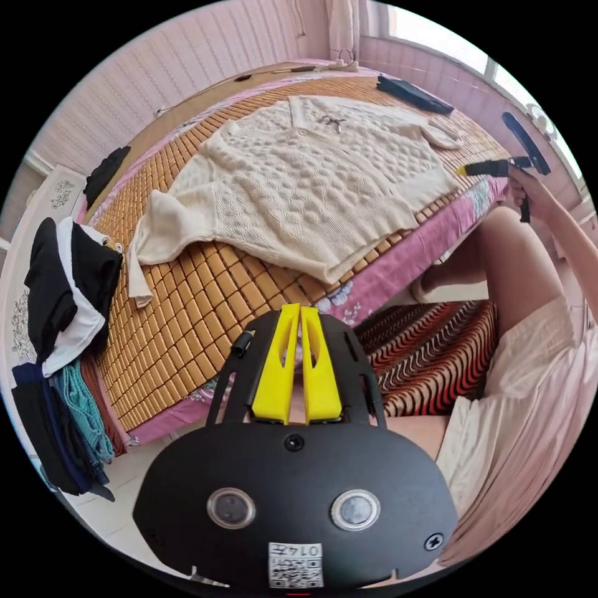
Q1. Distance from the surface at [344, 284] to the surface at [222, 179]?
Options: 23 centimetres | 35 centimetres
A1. 35 centimetres

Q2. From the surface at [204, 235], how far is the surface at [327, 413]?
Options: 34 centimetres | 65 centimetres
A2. 34 centimetres

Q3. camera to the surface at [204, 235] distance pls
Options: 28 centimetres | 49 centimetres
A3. 28 centimetres

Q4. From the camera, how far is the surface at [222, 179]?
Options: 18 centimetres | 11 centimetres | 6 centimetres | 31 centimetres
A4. 31 centimetres

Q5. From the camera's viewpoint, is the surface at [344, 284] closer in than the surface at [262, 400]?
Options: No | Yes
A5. No

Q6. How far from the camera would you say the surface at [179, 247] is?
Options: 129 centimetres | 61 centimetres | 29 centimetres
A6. 29 centimetres

